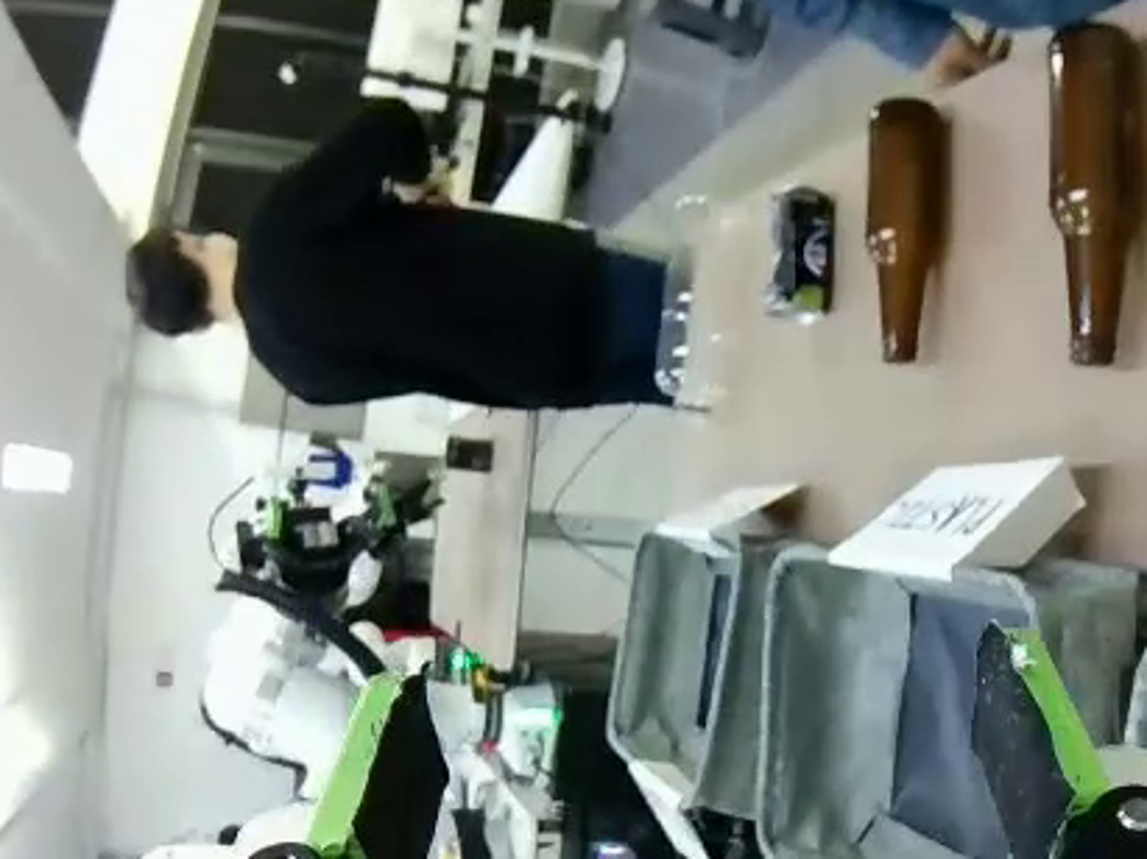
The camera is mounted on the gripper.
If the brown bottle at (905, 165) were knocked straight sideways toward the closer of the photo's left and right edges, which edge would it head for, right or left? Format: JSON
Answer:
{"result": "right"}
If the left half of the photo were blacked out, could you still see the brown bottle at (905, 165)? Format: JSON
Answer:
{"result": "yes"}
